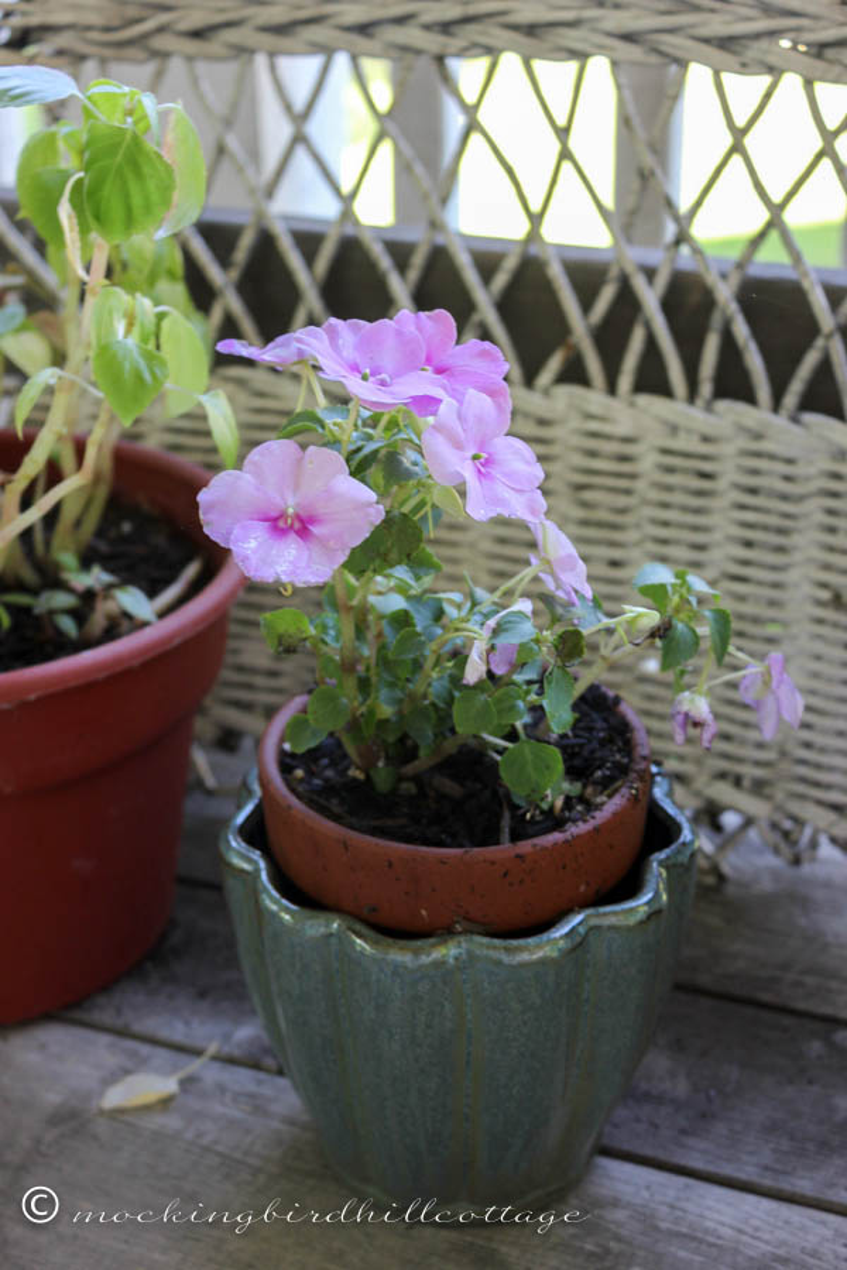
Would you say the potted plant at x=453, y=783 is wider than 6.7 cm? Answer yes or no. yes
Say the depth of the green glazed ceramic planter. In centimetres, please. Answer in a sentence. The depth is 56.7 cm.
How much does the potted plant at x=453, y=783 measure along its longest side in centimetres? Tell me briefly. Around 25.5 cm long.
